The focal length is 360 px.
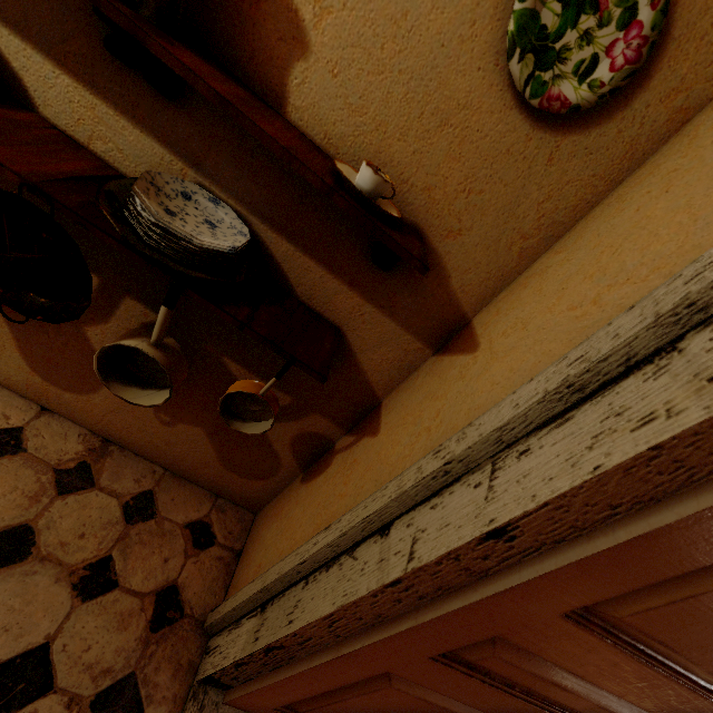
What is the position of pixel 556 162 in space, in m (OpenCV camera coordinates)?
(0.49, -0.48, 0.88)

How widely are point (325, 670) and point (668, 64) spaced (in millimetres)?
1680

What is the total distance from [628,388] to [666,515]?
19 cm

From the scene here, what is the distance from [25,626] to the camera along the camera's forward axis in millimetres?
1116

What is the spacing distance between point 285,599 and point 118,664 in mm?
663

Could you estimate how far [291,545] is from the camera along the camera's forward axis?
4.14 feet

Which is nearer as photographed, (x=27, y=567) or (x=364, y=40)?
(x=364, y=40)

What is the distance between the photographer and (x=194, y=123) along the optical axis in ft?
2.99

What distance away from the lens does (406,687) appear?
1004 millimetres

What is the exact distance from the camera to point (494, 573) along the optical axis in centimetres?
69

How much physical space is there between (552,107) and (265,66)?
662mm

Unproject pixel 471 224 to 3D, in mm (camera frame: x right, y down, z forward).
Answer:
(316, -361, 976)

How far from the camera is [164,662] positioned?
1258mm

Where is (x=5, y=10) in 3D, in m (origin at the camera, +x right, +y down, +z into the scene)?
(-0.82, -0.80, 0.83)

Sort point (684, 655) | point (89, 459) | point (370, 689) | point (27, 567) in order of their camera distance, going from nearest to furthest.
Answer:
point (684, 655), point (370, 689), point (27, 567), point (89, 459)

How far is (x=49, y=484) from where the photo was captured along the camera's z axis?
4.55 feet

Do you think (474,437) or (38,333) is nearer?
(474,437)

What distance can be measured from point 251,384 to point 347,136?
732 millimetres

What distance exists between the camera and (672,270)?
623mm

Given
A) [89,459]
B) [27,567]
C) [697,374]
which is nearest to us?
[697,374]

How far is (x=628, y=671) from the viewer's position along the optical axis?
79cm

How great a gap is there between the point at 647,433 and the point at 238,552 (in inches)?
66.8

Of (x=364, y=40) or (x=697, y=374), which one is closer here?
(x=697, y=374)
